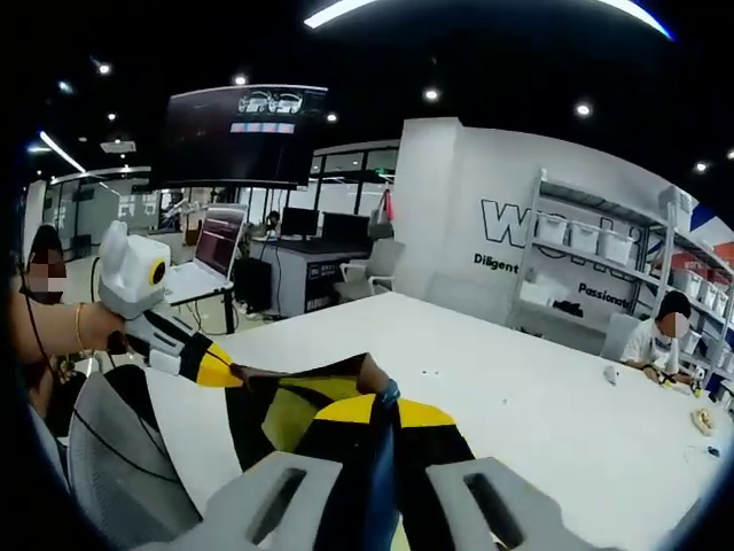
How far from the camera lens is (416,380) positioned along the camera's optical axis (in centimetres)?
56.4

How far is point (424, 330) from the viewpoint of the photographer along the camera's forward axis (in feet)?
2.88

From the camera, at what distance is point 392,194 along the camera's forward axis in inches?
110.15

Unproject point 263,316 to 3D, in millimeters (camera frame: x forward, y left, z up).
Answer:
(2458, 1313, -320)

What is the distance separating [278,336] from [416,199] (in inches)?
96.16

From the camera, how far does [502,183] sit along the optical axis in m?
2.34

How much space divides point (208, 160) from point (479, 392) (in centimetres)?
102.4

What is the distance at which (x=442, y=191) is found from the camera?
2534 mm

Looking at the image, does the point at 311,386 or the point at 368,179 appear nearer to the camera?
the point at 311,386

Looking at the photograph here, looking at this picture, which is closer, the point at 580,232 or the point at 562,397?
the point at 562,397

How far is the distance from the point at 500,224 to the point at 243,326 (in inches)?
116.41

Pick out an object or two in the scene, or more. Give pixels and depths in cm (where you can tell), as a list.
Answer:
- garment (293,419)
- laptop (218,247): 65.7 cm

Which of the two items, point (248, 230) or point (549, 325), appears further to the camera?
point (248, 230)

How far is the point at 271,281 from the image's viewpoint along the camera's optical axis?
2.54 metres

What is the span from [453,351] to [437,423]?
703 millimetres

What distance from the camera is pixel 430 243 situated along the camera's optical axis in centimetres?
271.2

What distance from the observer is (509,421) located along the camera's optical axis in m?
0.42

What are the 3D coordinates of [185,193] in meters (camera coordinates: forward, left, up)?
(3.834, 4.454, 2.139)
